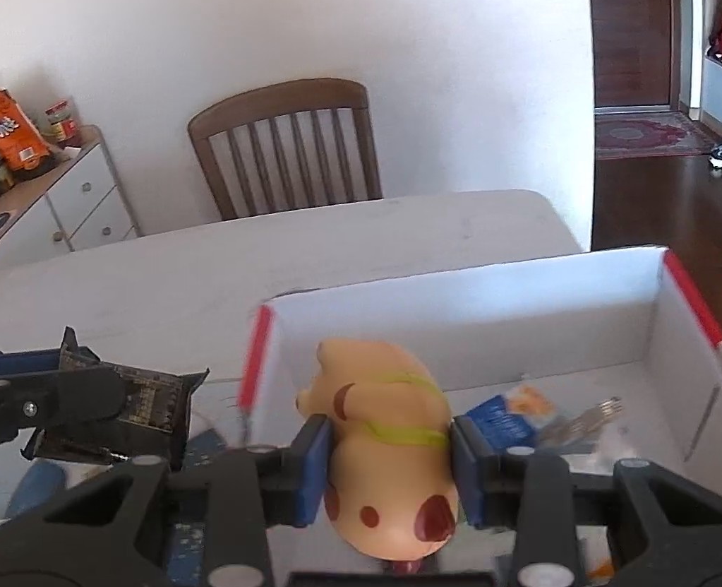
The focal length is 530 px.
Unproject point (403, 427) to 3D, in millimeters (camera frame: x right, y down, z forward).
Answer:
(11, 34, 131)

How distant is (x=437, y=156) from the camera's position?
128.0cm

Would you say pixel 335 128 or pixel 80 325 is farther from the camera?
pixel 335 128

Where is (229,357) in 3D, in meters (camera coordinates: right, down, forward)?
(-0.123, 0.059, 0.480)

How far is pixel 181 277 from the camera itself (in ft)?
2.015

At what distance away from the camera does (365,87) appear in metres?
1.187

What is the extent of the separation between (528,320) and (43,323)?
0.595m

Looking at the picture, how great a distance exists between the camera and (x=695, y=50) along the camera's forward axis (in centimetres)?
220.9

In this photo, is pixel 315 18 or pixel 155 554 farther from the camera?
pixel 315 18

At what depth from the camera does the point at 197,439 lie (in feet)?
1.334

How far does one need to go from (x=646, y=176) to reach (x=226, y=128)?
71.07 inches

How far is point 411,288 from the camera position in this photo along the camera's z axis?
1.107ft

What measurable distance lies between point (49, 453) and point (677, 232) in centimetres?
204.1

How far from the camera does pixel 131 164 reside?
4.331ft

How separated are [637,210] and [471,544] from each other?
6.383 ft

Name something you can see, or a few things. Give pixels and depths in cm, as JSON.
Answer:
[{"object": "box", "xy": [545, 323], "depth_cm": 35.0}, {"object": "white marble table", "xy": [193, 275], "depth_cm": 61.2}]

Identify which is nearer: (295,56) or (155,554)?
(155,554)

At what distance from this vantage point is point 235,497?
3.06 inches
